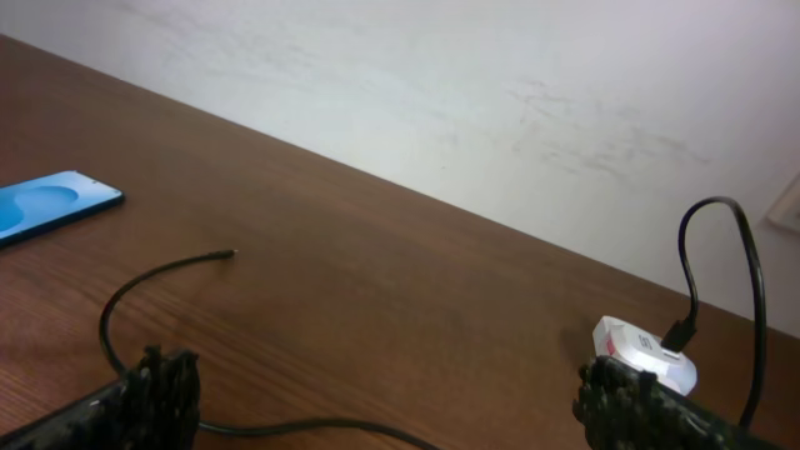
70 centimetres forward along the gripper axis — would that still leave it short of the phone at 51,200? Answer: No
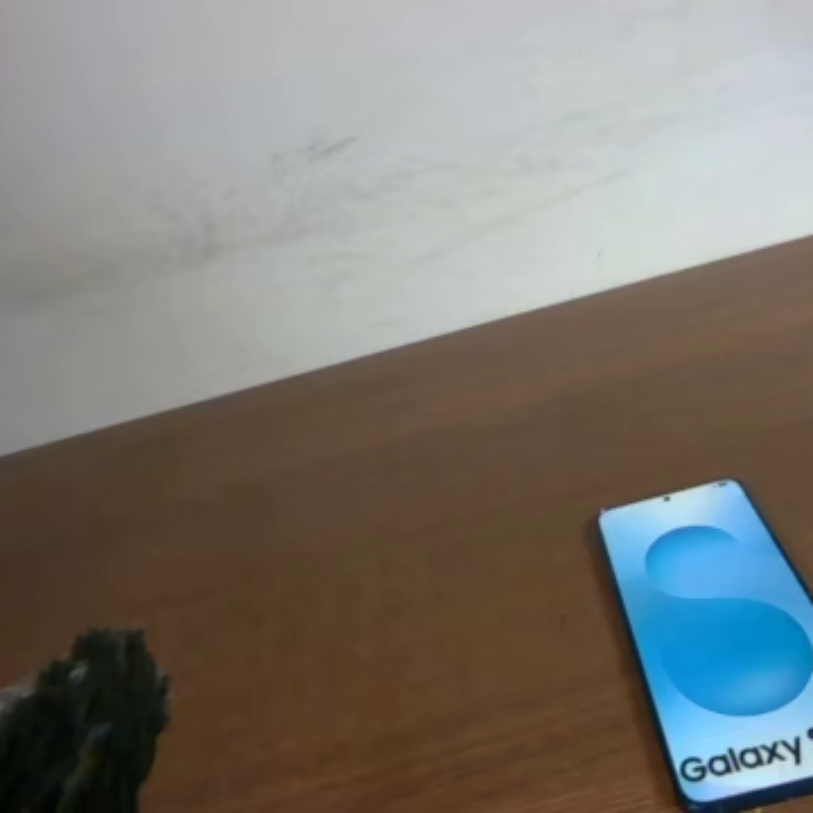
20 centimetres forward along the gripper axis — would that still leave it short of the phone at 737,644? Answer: No
